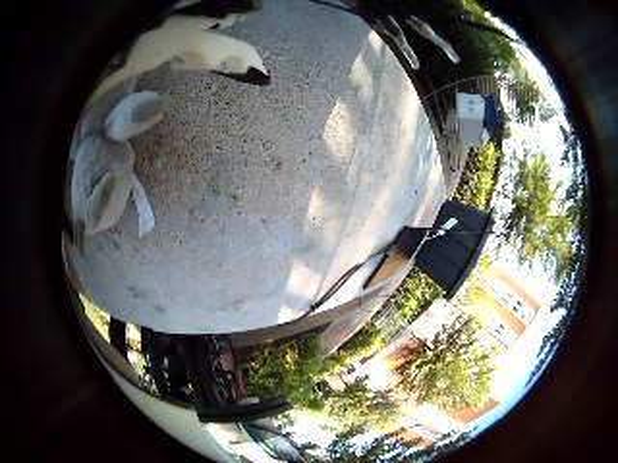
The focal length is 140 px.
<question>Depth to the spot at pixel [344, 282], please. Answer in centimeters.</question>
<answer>31.3 cm.</answer>
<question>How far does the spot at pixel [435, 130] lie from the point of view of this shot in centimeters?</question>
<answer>121.4 cm.</answer>
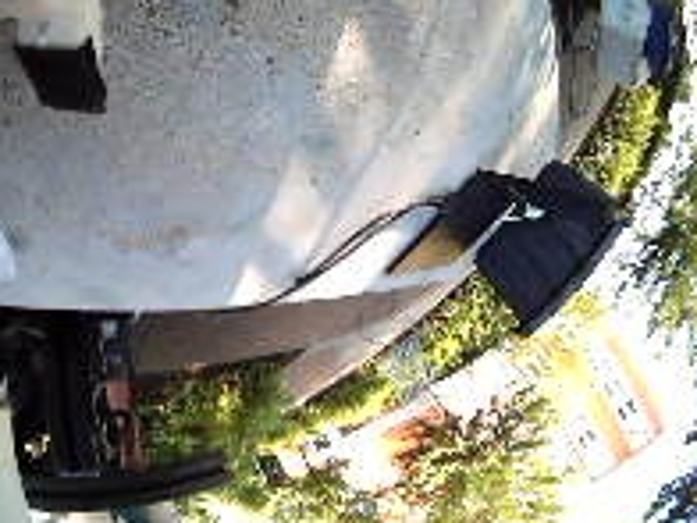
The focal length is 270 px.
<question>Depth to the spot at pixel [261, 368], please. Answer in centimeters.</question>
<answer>217.0 cm.</answer>
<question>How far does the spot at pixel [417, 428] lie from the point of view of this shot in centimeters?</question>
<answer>516.6 cm.</answer>
